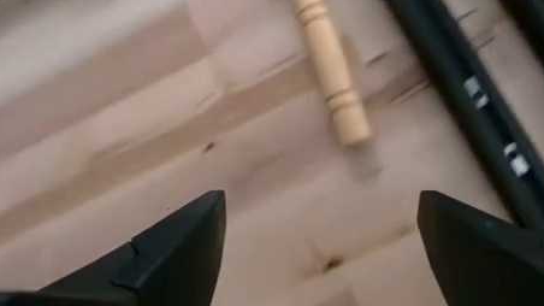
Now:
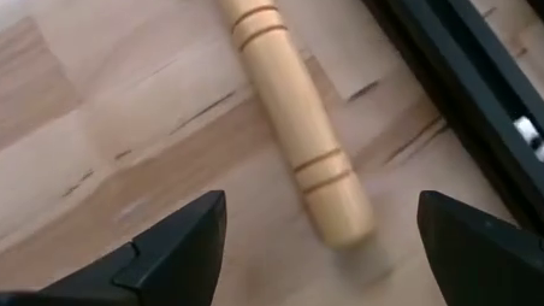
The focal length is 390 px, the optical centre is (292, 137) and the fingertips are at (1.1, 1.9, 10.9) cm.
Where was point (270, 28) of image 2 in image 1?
[320, 16]
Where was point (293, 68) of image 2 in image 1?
[331, 41]
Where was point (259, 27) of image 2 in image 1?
[313, 15]
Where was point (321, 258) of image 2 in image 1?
[337, 155]
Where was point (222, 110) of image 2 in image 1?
[289, 64]
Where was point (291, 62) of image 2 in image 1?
[331, 37]
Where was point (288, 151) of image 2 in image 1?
[323, 90]
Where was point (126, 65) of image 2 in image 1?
[235, 35]
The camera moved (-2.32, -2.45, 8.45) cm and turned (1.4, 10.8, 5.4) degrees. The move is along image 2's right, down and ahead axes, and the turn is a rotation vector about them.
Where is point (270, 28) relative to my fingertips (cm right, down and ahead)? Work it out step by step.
In image 1: (320, 16)
Lens distortion: small
Without the rotation = (320, 16) rotated by (-1.4, -10.8, -5.4) degrees = (235, 27)
Disparity in x = 235 - 270 = -35 px
Pixels from centre = 235 - 292 = -57 px
Depth = (focal length × move right - pixels from centre × move ahead) / disparity = (390 × (-2.32) - (-57) × 8.45) / (-35) = (-904.8 - (-481.65)) / (-35) = -423.15 / (-35) = 12.1 cm
Right of the camera = (x - centre x) × depth / focal length = (270 - 292) × 12.1 / 390 = -0.7 cm
Down from the camera = (y - centre y) × depth / focal length = (28 - 137) × 12.1 / 390 = -3.4 cm
From the fingertips = (right, down, depth) - fingertips = (-0.7, -3.4, 12.1) - (1.1, 1.9, 10.9) = (-1.8, -5.3, 1.2) cm
Would closing now pinch that exact spot? no
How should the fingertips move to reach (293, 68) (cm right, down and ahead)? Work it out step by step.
In image 1: (331, 41)
Lens distortion: small
Without the rotation = (331, 41) rotated by (-1.4, -10.8, -5.4) degrees = (249, 51)
Disparity in x = 249 - 293 = -44 px
Pixels from centre = 249 - 292 = -43 px
Depth = (focal length × move right - pixels from centre × move ahead) / disparity = (390 × (-2.32) - (-43) × 8.45) / (-44) = (-904.8 - (-363.35)) / (-44) = -541.45 / (-44) = 12.3 cm
Right of the camera = (x - centre x) × depth / focal length = (293 - 292) × 12.3 / 390 = 0.0 cm
Down from the camera = (y - centre y) × depth / focal length = (68 - 137) × 12.3 / 390 = -2.2 cm
From the fingertips = (right, down, depth) - fingertips = (0.0, -2.2, 12.3) - (1.1, 1.9, 10.9) = (-1.1, -4.1, 1.4) cm
Would closing now pinch that exact spot? no
